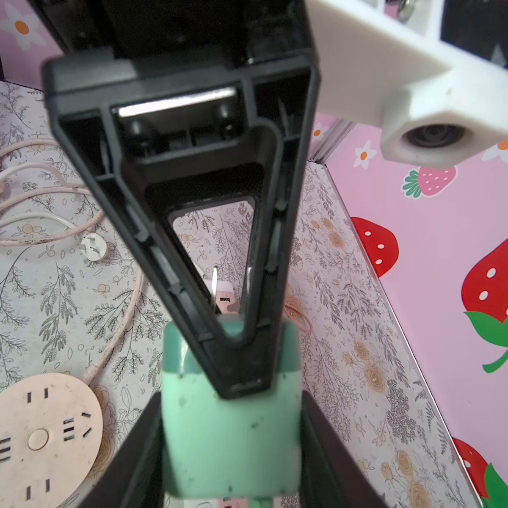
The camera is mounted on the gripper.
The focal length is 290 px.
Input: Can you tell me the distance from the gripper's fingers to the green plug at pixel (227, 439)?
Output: 1.7 cm
